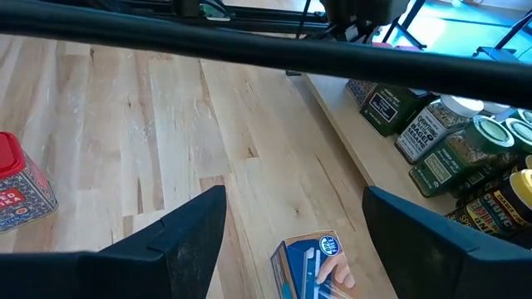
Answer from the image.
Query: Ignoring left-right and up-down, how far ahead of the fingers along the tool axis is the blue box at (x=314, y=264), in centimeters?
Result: 9.6 cm.
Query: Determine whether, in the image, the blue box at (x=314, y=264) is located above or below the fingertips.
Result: Below.
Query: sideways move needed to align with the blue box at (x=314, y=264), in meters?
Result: Right 0.029 m.
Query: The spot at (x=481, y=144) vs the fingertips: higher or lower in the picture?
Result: Higher.
